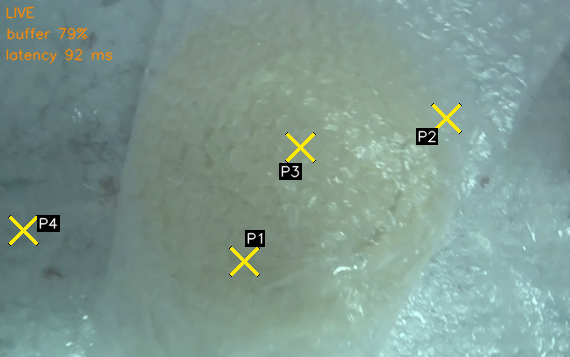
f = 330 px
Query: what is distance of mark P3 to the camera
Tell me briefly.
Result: About 16.4 cm.
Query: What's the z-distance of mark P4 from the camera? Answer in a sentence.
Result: That's 14.4 cm.
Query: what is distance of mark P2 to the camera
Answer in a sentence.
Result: The camera is 17.7 cm from mark P2.
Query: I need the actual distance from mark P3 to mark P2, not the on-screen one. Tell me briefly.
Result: Straight line: 8.3 cm.
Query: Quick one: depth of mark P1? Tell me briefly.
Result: 15.6 cm or so.
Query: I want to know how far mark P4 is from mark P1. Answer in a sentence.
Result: The distance is about 9.3 cm.
